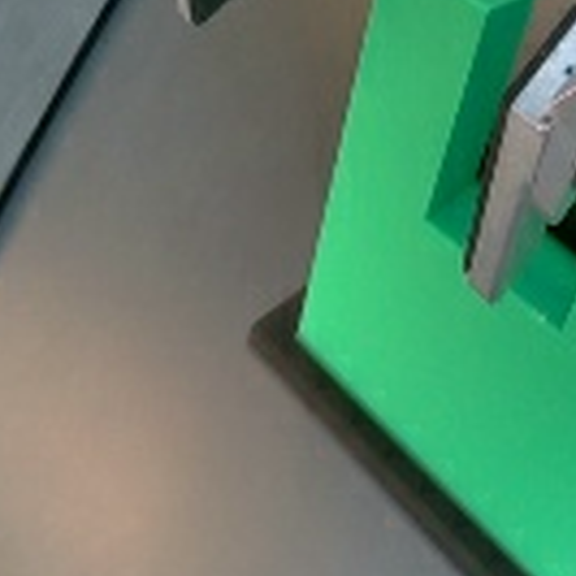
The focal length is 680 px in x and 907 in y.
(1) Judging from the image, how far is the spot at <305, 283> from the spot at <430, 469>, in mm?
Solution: 79
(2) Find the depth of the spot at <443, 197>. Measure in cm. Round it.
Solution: 18
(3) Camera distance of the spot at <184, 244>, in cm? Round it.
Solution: 28
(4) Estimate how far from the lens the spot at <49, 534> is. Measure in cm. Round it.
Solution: 28
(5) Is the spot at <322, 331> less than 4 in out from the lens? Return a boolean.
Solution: false
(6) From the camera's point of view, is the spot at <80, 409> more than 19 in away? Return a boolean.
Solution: false
